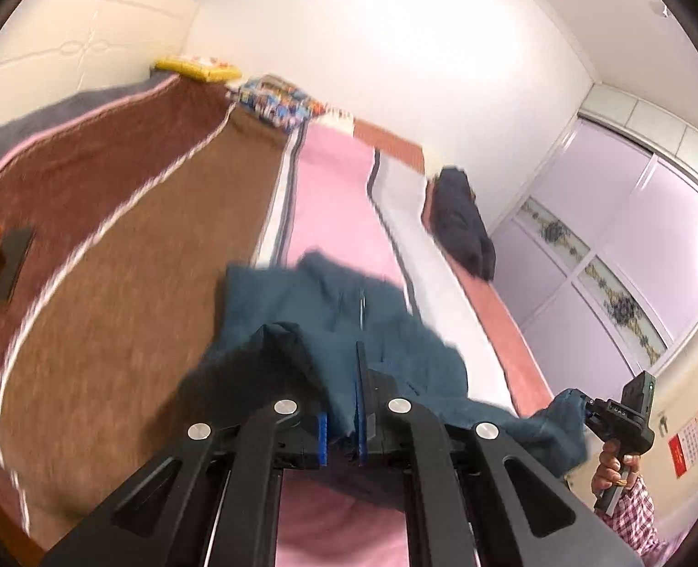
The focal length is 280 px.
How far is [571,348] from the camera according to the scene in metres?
1.28

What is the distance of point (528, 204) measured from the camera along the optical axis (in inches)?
73.50

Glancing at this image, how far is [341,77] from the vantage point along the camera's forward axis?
124.6cm

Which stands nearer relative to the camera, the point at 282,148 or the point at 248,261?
the point at 248,261

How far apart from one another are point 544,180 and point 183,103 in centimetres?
242.0

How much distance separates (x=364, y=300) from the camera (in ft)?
1.82

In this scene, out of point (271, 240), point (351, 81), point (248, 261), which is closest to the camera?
point (248, 261)

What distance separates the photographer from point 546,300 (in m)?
1.54

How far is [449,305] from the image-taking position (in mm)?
825

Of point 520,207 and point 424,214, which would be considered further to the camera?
point 520,207

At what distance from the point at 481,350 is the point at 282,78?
1539 millimetres

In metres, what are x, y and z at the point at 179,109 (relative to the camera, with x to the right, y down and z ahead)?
(-0.626, -0.649, 0.762)

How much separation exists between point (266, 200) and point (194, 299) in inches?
15.28

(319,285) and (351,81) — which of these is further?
(351,81)

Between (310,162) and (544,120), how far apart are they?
1.89 meters

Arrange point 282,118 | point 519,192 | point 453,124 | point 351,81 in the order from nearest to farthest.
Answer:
1. point 282,118
2. point 351,81
3. point 453,124
4. point 519,192

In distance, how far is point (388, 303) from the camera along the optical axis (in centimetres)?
59.1

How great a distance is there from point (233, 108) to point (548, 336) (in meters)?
2.11

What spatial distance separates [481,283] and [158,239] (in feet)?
4.02

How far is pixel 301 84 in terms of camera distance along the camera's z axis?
4.036 ft

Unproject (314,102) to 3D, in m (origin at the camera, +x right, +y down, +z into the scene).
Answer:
(-0.163, -0.874, 1.160)

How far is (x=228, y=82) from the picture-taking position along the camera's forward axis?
101.6 centimetres

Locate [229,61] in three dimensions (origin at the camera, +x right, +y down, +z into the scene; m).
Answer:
(-0.618, -1.174, 1.045)
